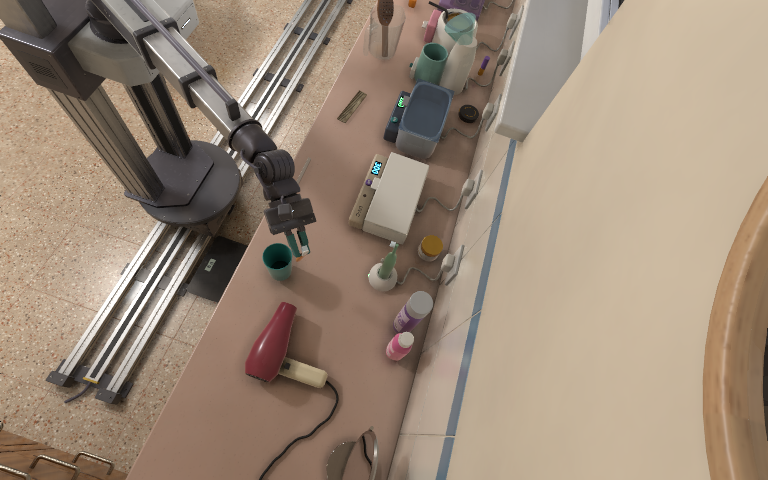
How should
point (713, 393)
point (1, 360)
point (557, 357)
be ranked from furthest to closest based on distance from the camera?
point (1, 360)
point (557, 357)
point (713, 393)

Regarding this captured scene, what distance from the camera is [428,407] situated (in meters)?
0.801

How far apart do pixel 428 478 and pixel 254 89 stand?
225.5cm

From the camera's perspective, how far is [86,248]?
1859 millimetres

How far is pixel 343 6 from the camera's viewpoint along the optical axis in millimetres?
2786

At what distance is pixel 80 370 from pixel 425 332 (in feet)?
4.816

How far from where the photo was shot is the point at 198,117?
224.9 centimetres

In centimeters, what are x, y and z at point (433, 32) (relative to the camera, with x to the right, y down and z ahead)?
(18.3, -76.7, 151.1)

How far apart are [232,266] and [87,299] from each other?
1.995 feet

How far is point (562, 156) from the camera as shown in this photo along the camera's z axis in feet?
1.853

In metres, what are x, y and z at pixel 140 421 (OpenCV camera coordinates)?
(-0.959, 0.715, 1.610)

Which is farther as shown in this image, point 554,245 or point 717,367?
point 554,245

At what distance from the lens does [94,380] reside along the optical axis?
1.621 m

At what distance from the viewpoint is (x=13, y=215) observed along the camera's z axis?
1872mm

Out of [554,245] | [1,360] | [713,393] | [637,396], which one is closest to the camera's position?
[713,393]

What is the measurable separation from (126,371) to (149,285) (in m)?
0.366

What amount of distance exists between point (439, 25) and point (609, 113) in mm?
1209

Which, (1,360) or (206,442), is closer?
(206,442)

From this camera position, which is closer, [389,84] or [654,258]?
[654,258]

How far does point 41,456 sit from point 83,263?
3.047ft

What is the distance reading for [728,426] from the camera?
0.520 ft

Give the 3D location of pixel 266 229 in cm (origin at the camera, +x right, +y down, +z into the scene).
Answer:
(-32.7, -2.9, 113.7)

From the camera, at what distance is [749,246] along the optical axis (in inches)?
6.92
